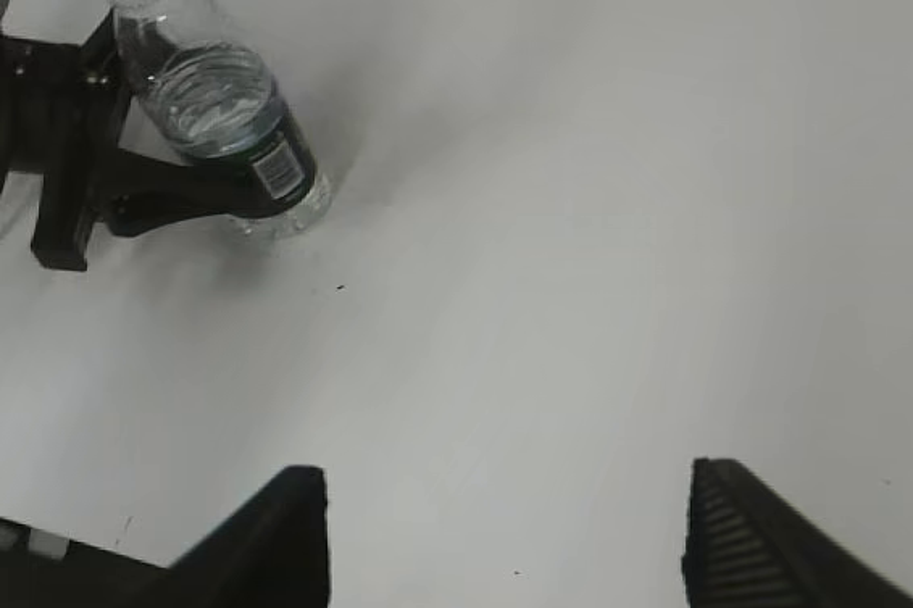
[request] Guess how far the bottle @ x=226, y=120 is from the lens. (Unit: cm) Answer in a sentence.
[reply] I'd say 37.6 centimeters.
[request] sideways offset the bottle @ x=226, y=120 vs gripper
(Unit: cm) Tell me briefly.
[reply] Approximately 12.9 centimeters left.
